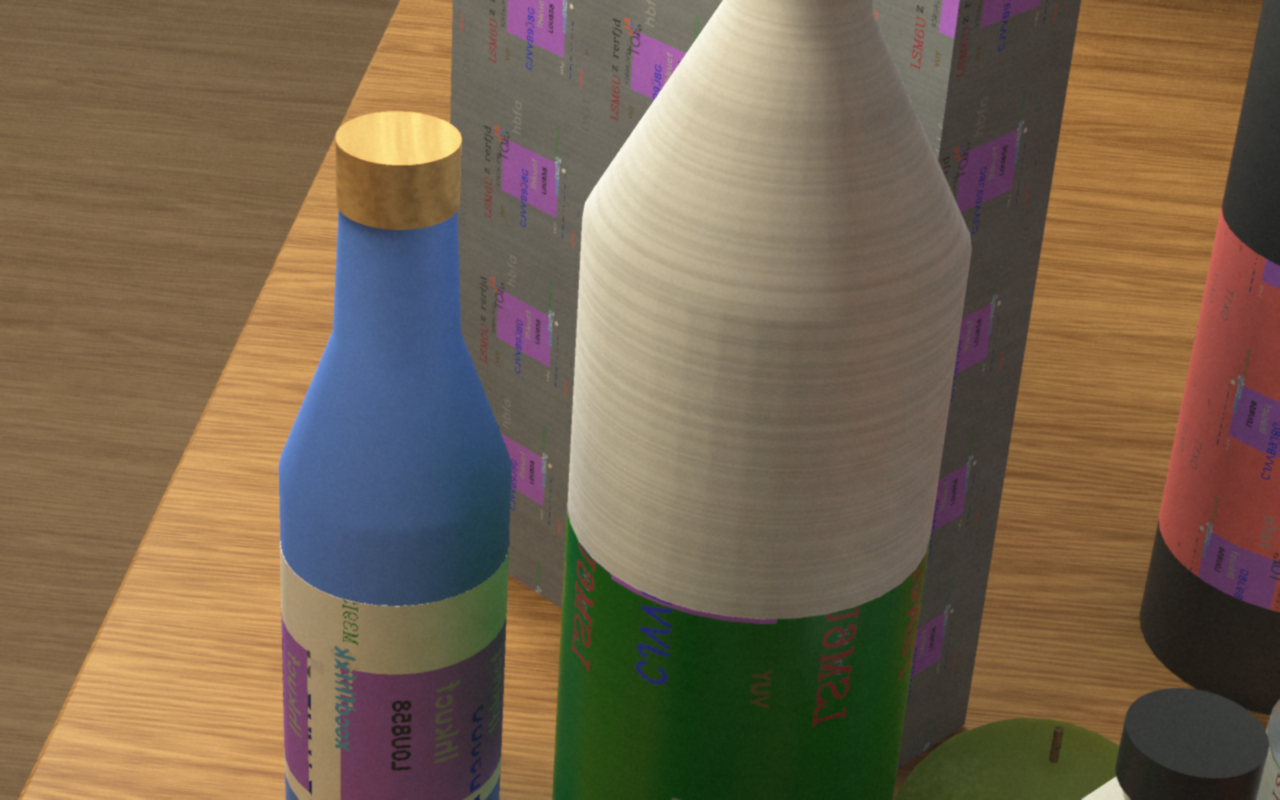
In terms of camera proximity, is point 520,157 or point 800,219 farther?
point 520,157

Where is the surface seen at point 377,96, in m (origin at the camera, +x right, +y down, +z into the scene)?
(-0.124, -0.144, 1.162)

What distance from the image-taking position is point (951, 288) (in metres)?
0.536

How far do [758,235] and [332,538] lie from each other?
0.515 ft

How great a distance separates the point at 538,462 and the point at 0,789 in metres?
1.185

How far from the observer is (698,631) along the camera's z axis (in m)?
0.560

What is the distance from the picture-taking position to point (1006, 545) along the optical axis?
34.09 inches

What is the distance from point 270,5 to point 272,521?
2448 mm

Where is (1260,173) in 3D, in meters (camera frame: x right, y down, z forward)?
(0.183, -0.067, 0.721)

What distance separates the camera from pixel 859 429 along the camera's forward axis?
53.5 cm

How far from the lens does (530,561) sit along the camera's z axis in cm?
82.0

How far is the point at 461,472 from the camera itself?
2.007 ft

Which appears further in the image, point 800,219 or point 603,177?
point 603,177

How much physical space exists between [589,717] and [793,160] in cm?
15.7

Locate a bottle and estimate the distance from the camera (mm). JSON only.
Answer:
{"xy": [395, 500], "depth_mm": 606}

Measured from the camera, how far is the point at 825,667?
56.7 centimetres

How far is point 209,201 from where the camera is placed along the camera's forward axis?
2717mm
